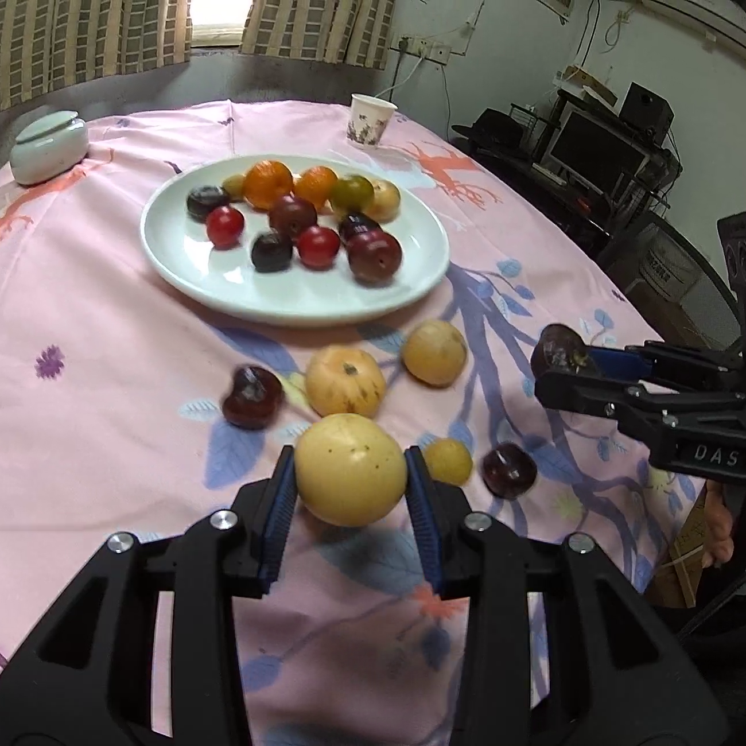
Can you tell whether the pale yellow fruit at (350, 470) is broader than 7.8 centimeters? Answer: no
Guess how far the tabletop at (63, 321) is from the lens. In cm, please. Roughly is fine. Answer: 19 centimeters.
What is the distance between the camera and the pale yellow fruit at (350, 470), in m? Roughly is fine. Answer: Approximately 0.10 meters.
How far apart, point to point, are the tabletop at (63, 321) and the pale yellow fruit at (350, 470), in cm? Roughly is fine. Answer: roughly 23 centimeters
